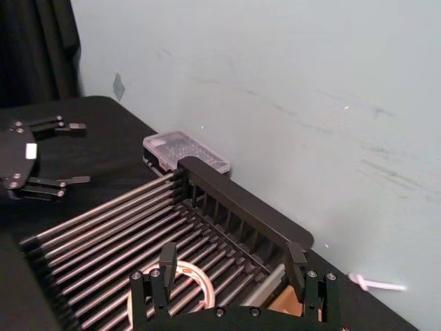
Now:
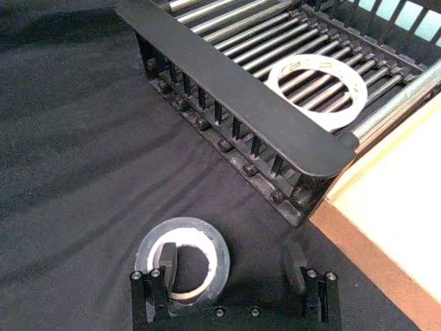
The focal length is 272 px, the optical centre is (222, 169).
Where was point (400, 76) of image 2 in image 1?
[252, 276]
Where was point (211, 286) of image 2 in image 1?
out of view
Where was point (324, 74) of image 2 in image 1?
[188, 276]
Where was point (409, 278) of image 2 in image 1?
out of view
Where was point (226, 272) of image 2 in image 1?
out of view
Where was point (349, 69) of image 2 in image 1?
[204, 277]
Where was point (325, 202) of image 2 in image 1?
out of view
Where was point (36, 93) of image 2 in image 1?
out of view
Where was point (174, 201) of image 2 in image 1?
out of view
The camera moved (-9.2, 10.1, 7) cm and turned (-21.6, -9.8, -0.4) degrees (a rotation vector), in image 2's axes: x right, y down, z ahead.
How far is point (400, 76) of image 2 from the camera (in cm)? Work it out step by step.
Same point in image 1: (252, 276)
Lens distortion: small
With the camera's turn undone = (252, 276) rotated by (21.6, 9.8, 0.4) degrees = (297, 170)
Disparity in x = 297 - 400 = -103 px
Pixels from centre = 297 - 222 = 75 px
Depth = (focal length * move right - pixels from centre * move ahead) / disparity = (272 * (-9.2) - 75 * 7) / (-103) = (-2502.4 - 525) / (-103) = -3027.4 / (-103) = 29.4 cm
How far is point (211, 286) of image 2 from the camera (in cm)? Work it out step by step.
Same point in image 1: out of view, so can't triangulate
Depth by eye ≈ 16.0 cm
